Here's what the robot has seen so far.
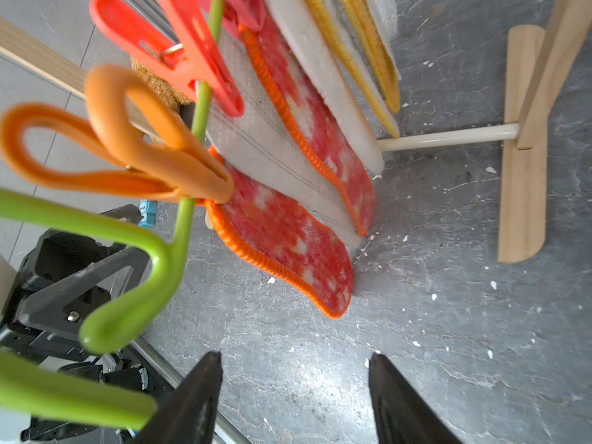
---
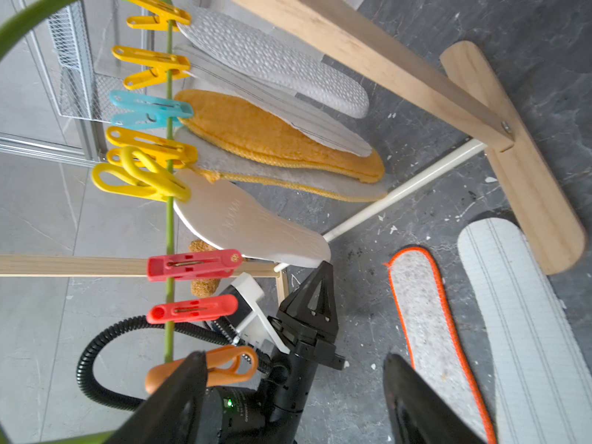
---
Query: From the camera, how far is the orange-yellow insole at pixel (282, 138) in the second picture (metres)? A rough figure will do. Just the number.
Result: 0.24
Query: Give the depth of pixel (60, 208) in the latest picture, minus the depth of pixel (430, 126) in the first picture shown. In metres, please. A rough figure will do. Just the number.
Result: 0.39
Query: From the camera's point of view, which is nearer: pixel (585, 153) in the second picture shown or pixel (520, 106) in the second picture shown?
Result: pixel (585, 153) in the second picture shown
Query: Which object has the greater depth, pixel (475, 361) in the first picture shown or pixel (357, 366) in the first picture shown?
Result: pixel (357, 366) in the first picture shown
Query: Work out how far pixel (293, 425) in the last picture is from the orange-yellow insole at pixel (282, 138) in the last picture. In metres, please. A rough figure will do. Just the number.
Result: 0.27
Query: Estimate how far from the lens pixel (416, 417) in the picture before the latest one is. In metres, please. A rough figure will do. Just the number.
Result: 0.06
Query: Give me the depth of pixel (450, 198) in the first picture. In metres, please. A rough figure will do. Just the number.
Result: 0.26
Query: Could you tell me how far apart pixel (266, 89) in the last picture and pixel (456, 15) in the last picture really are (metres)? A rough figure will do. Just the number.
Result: 0.23
